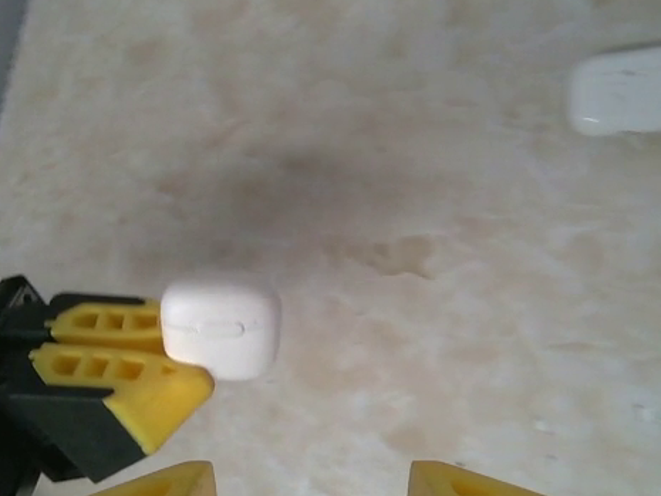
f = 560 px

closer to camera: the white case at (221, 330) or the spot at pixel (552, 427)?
the white case at (221, 330)

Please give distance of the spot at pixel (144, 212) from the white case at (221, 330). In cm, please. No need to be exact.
31 centimeters

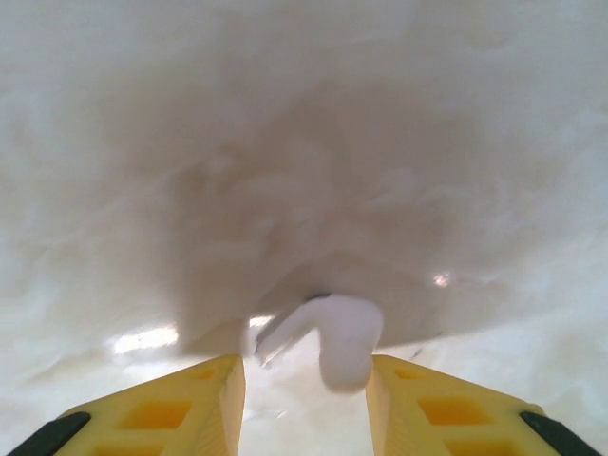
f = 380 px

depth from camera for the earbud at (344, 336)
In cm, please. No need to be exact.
9 centimeters

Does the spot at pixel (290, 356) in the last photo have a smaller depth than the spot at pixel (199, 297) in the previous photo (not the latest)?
yes

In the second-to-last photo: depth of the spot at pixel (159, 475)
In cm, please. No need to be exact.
8 centimeters

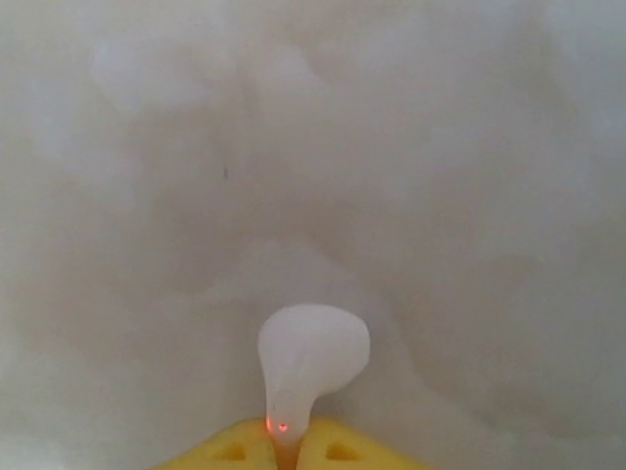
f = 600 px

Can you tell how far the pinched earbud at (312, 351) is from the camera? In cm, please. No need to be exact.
9 centimeters

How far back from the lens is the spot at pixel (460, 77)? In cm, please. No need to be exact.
9 centimeters

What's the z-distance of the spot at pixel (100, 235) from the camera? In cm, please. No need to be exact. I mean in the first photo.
51 centimeters

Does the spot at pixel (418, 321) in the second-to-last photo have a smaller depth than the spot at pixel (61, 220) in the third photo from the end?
yes

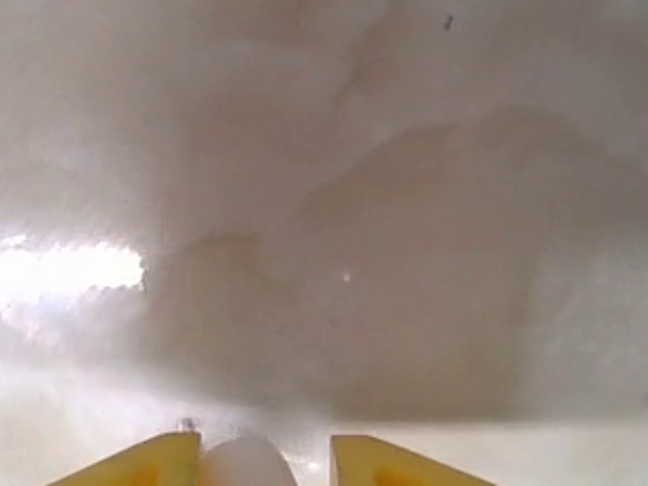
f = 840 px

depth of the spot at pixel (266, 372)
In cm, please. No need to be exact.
10 centimeters

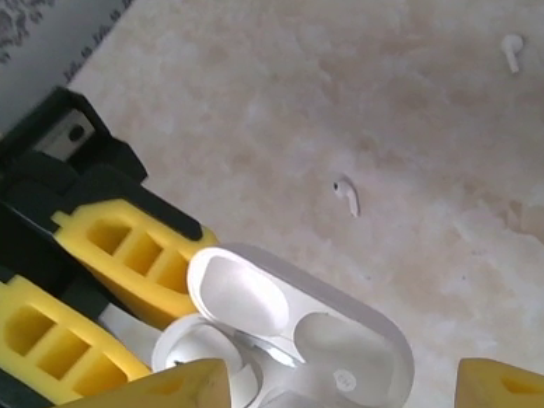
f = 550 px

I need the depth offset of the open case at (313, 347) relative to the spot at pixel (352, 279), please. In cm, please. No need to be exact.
-29 centimeters

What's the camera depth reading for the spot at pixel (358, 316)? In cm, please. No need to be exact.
13 centimeters

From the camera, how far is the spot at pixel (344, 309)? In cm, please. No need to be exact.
13 centimeters

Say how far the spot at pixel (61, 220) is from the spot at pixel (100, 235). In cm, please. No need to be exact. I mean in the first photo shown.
6 centimeters

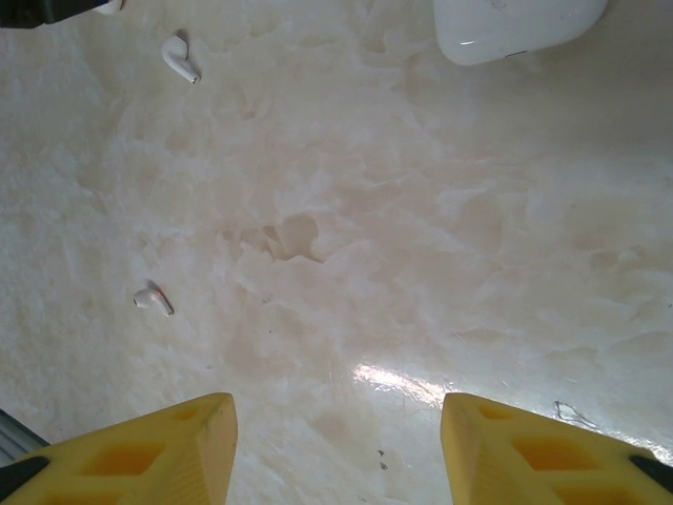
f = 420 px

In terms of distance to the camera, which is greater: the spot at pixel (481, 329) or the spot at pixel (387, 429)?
the spot at pixel (387, 429)

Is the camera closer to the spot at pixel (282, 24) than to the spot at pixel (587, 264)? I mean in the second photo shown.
yes

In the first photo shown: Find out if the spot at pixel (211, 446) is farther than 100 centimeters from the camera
no

